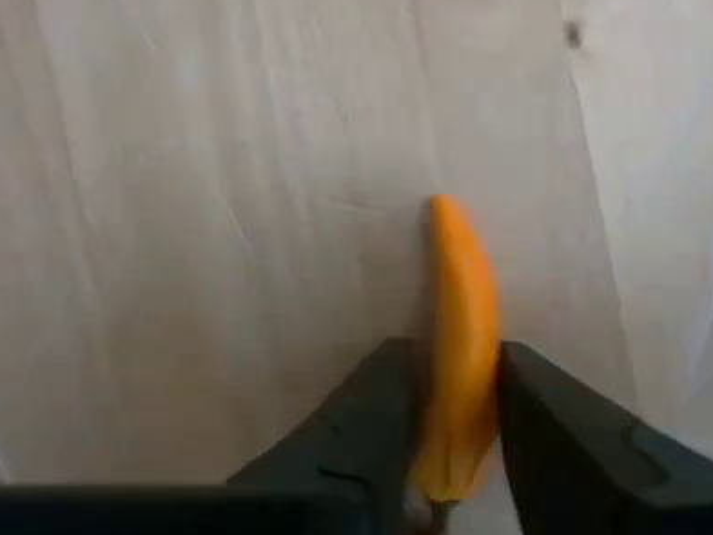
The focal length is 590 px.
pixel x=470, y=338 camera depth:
9.0 centimetres
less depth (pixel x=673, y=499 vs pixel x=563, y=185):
Pixel x=673, y=499
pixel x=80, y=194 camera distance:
9.9 centimetres
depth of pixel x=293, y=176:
10.0 centimetres
